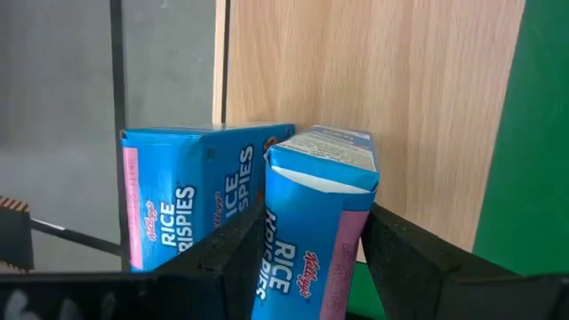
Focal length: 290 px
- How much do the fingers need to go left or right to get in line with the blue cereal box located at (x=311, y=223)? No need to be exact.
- 2 mm to the left
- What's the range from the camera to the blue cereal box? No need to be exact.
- 91 mm
